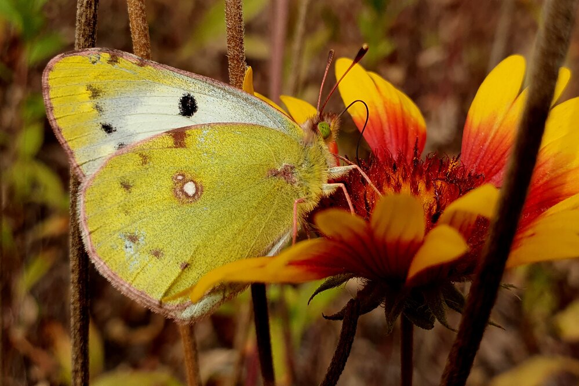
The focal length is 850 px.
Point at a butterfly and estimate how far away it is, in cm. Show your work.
Position in the image: (181, 171)
Edges: (45, 104), (295, 226)
Size in the image = sqrt((295 - 45)^2 + (226 - 104)^2) = 278 px
Real size ≈ 3.1 cm
Depth = focal length * real size / size in the image = 850 * 3.1 / 278 = 9.5 cm
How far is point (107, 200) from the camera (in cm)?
9.2
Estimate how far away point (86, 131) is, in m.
0.095
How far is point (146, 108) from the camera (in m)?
0.099
